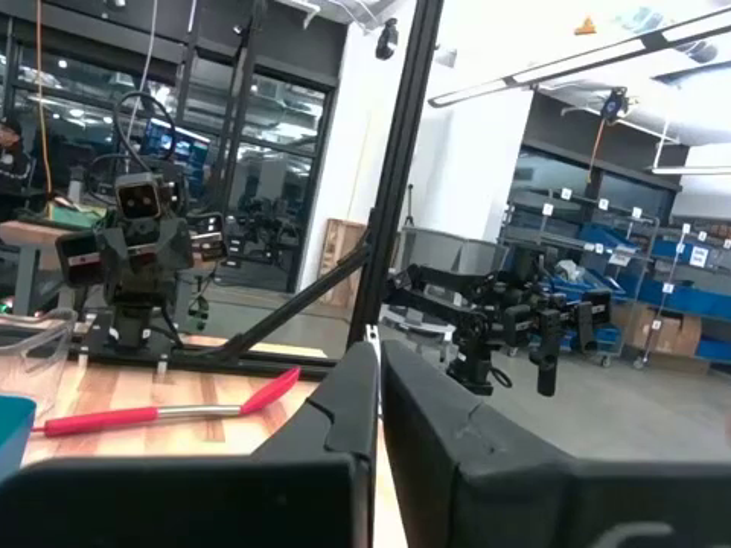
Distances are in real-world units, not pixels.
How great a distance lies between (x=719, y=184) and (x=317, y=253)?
4.102 metres

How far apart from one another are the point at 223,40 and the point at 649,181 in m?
4.490

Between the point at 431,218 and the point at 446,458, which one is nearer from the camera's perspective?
the point at 446,458

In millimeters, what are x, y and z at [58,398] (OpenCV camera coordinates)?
(-365, 148, 563)

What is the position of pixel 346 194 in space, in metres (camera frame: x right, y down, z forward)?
(-0.199, -0.809, 5.012)

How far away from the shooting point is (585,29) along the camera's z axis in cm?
260.6

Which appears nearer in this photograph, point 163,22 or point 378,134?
point 163,22

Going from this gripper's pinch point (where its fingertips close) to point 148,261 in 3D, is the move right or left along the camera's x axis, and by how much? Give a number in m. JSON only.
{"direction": "left", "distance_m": 0.258}

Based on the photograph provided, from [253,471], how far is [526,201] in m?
5.359

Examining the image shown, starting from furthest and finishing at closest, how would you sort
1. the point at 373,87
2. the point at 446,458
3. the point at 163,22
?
the point at 373,87 → the point at 163,22 → the point at 446,458

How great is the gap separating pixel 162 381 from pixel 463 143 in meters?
4.456

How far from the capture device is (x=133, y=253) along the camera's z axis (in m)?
0.553

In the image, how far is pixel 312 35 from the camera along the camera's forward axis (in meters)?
4.782

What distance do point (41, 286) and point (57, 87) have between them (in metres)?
2.680

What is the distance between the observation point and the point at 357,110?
492.6cm

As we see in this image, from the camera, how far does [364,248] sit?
2.678 ft

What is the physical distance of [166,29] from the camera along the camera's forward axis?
4261 mm

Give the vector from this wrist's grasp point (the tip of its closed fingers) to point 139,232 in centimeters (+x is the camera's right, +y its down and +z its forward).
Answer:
(-27.2, -7.0, 46.0)

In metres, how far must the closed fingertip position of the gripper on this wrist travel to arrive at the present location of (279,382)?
0.628

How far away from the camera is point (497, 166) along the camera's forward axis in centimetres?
476.2

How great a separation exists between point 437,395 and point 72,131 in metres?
4.676

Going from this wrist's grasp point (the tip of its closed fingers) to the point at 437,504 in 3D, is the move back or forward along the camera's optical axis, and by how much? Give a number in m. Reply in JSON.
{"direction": "back", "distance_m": 0.042}

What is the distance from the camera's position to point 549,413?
3.449 m

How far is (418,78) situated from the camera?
2.559 feet

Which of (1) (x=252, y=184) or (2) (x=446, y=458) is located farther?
(1) (x=252, y=184)

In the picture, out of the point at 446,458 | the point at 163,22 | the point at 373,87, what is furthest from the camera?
the point at 373,87

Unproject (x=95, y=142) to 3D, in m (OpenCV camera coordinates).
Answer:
(-2.242, -1.093, 3.959)
